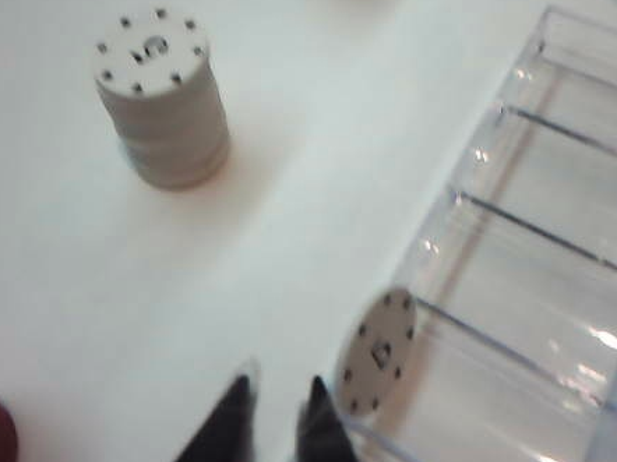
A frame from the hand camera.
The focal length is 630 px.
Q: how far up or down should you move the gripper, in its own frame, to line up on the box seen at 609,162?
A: 1.5 inches down.
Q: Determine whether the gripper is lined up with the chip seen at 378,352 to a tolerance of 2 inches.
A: No.
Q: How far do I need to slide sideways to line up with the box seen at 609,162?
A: 4.2 inches right.
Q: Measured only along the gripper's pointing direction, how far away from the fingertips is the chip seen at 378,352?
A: 2.6 inches.
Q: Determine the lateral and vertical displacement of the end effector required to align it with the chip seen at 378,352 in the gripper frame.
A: 0.8 inches right, then 2.4 inches down.
